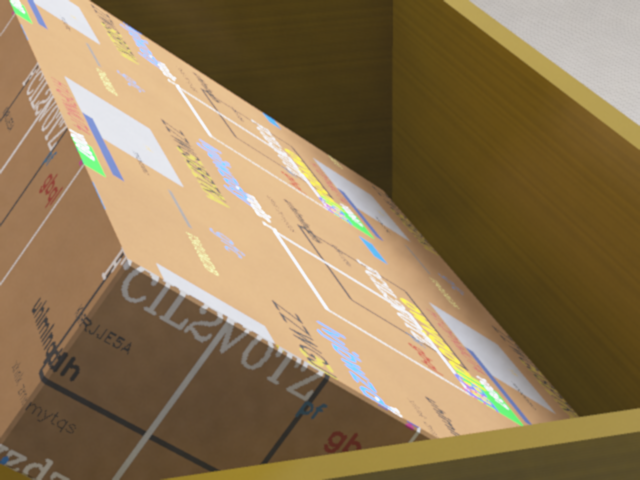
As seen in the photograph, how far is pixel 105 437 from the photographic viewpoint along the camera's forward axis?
370 millimetres

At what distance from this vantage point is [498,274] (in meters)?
0.654

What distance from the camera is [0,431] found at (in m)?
0.366

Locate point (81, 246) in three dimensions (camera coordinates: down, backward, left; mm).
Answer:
(1, -382, 51)

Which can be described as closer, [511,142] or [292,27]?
[511,142]

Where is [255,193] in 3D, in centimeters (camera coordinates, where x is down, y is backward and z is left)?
(-1.3, -51.7, 1.9)

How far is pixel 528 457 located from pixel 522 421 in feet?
0.359

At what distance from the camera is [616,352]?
55.7cm

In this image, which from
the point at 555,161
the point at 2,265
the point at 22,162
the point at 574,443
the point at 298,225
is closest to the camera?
the point at 574,443

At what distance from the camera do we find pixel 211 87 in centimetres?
65.4

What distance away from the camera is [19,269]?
407 millimetres

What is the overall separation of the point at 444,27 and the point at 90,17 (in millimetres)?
142

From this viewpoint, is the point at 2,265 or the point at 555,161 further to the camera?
the point at 555,161

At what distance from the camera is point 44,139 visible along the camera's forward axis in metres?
0.441

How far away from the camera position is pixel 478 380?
48.3 centimetres

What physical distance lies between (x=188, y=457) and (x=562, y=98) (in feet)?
0.796

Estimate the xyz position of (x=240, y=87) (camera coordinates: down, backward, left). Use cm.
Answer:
(-6.2, -73.6, 3.3)

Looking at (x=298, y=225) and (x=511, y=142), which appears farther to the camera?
(x=511, y=142)

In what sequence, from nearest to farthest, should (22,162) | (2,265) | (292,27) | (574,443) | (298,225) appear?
(574,443) < (2,265) < (22,162) < (298,225) < (292,27)

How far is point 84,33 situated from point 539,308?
18.0cm

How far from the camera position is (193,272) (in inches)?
15.06

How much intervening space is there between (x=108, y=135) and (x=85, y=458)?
0.361 feet

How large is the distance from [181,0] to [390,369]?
326mm
